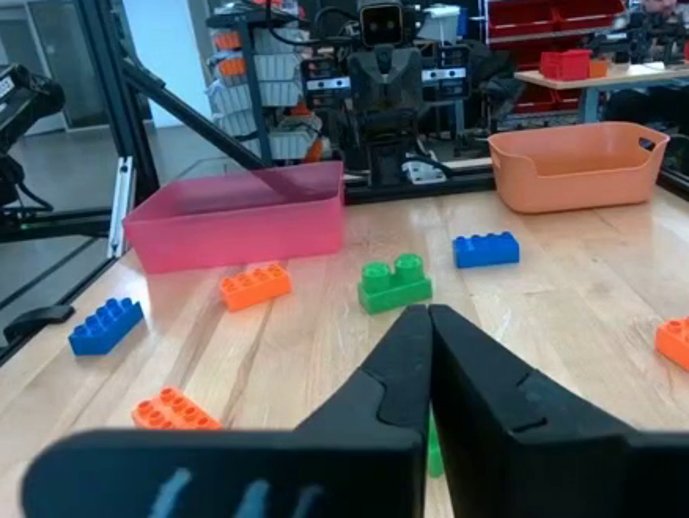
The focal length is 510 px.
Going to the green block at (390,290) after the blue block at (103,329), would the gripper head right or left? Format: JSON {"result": "right"}
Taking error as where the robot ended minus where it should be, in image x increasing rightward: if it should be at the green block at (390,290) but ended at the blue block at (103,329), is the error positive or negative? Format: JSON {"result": "negative"}
